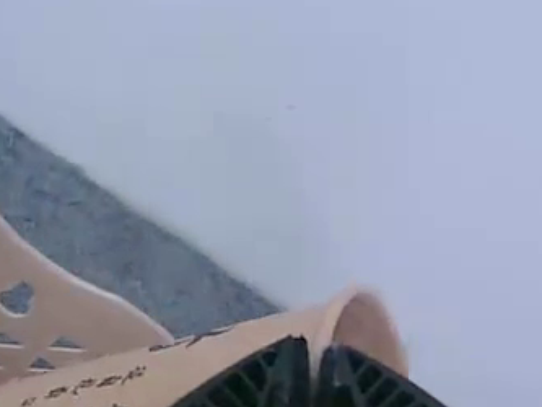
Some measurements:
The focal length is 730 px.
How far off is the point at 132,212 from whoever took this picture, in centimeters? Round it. around 51 cm
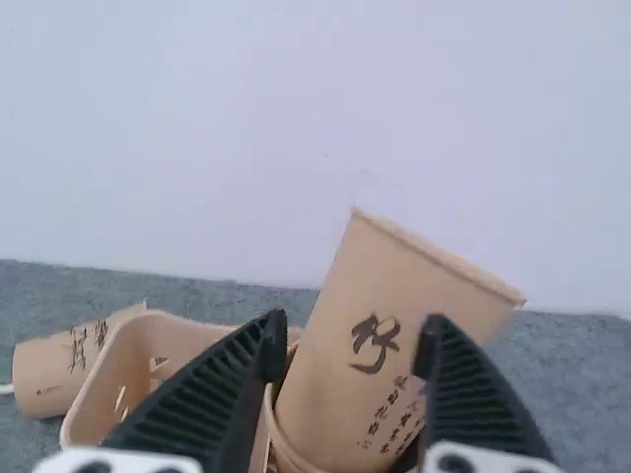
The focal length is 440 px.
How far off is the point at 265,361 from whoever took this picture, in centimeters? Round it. around 11 cm
